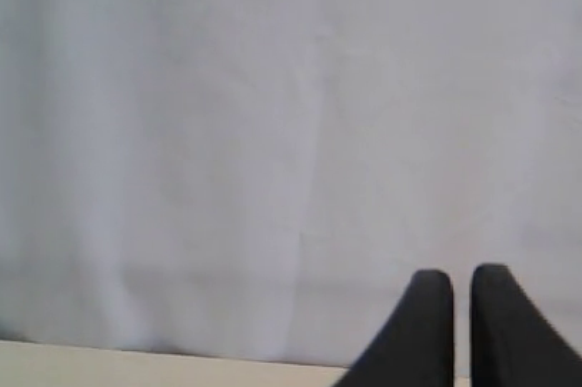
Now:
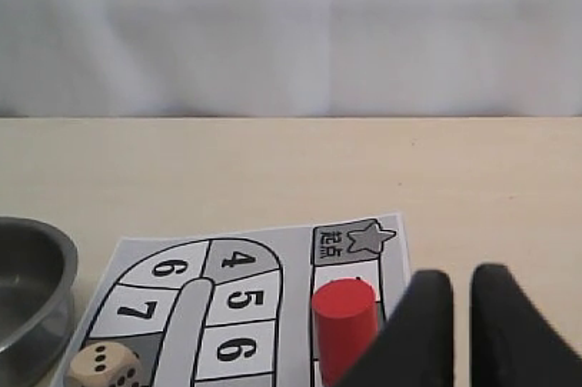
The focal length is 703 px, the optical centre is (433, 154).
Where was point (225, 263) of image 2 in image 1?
out of view
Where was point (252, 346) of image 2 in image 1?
out of view
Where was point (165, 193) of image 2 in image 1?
out of view
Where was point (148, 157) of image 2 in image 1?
out of view
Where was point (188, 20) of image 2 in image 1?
[185, 281]
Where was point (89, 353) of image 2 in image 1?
out of view
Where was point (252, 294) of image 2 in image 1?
out of view
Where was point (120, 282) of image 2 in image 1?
out of view
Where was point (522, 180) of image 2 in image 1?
out of view
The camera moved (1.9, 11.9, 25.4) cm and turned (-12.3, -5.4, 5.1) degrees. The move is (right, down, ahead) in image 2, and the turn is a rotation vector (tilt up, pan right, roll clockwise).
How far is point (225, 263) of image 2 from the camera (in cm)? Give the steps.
In image 1: out of view, so can't triangulate
Estimated depth: about 50.6 cm
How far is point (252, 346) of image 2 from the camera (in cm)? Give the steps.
In image 1: out of view, so can't triangulate
Estimated depth: about 42.8 cm
